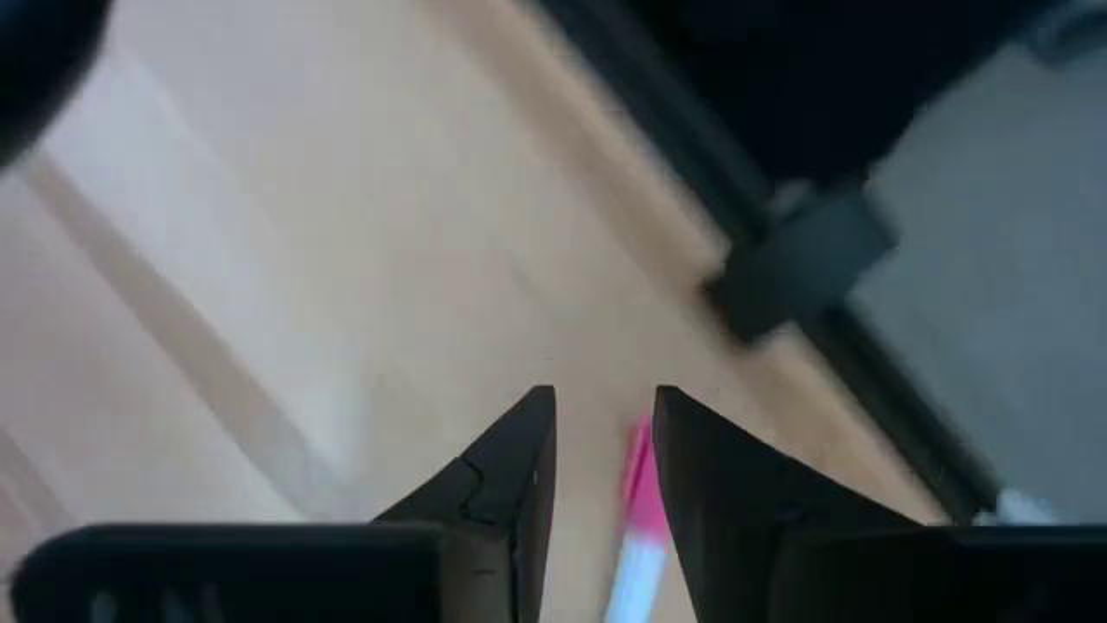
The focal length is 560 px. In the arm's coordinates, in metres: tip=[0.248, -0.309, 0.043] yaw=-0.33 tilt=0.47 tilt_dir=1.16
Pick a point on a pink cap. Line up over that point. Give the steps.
Pink cap: pixel (639, 471)
Where the gripper would land: (585, 405)
Gap right in the picture ~ 0.015 m
Gap up in the picture ~ -0.019 m
Picture right, in the arm's axes = (cos(yaw), sin(yaw)) = (cos(-0.33), sin(-0.33)) = (0.946, -0.324)
Picture up, in the arm's axes = (-sin(yaw), cos(yaw)) = (0.324, 0.946)
Move = gap right * picture right + gap up * picture up = 0.015 * (0.946, -0.324) + (-0.019) * (0.324, 0.946) = (0.008, -0.023) m
Goal = tip + move = (0.248, -0.309) + (0.008, -0.023) = (0.256, -0.332) m
Distance to move = sqrt(0.008**2 + (-0.023)**2) = 0.024 m
Lined up before moving (within 0.02 m)? 0.024 >= 0.02, so no
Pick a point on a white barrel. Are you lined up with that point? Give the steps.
White barrel: pixel (630, 585)
Where the gripper would land: (585, 405)
Gap right in the picture ~ 0.012 m
Gap up in the picture ~ -0.052 m
Picture right, in the arm's axes = (cos(yaw), sin(yaw)) = (cos(-0.33), sin(-0.33)) = (0.946, -0.324)
Picture up, in the arm's axes = (-sin(yaw), cos(yaw)) = (0.324, 0.946)
Move = gap right * picture right + gap up * picture up = 0.012 * (0.946, -0.324) + (-0.052) * (0.324, 0.946) = (-0.005, -0.053) m
Goal = tip + move = (0.248, -0.309) + (-0.005, -0.053) = (0.243, -0.362) m
Distance to move = sqrt((-0.005)**2 + (-0.053)**2) = 0.053 m
Lined up (within 0.02 m)? 0.053 >= 0.02, so no
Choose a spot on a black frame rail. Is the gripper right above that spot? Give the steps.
Black frame rail: pixel (761, 206)
Where the gripper would land: (585, 405)
Gap right in the picture ~ 0.056 m
Gap up in the picture ~ 0.061 m
Picture right, in the arm's axes = (cos(yaw), sin(yaw)) = (cos(-0.33), sin(-0.33)) = (0.946, -0.324)
Picture up, in the arm's axes = (-sin(yaw), cos(yaw)) = (0.324, 0.946)
Move = gap right * picture right + gap up * picture up = 0.056 * (0.946, -0.324) + 0.061 * (0.324, 0.946) = (0.073, 0.040) m
Goal = tip + move = (0.248, -0.309) + (0.073, 0.040) = (0.321, -0.269) m
Distance to move = sqrt(0.073**2 + 0.040**2) = 0.083 m
Lined up (within 0.02 m)? 0.083 >= 0.02, so no
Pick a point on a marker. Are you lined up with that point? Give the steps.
Marker: pixel (633, 530)
Where the gripper would land: (585, 405)
Gap right in the picture ~ 0.014 m
Gap up in the picture ~ -0.037 m
Picture right, in the arm's axes = (cos(yaw), sin(yaw)) = (cos(-0.33), sin(-0.33)) = (0.946, -0.324)
Picture up, in the arm's axes = (-sin(yaw), cos(yaw)) = (0.324, 0.946)
Move = gap right * picture right + gap up * picture up = 0.014 * (0.946, -0.324) + (-0.037) * (0.324, 0.946) = (0.001, -0.040) m
Goal = tip + move = (0.248, -0.309) + (0.001, -0.040) = (0.249, -0.349) m
Distance to move = sqrt(0.001**2 + (-0.040)**2) = 0.040 m
Lined up (within 0.02 m)? 0.040 >= 0.02, so no
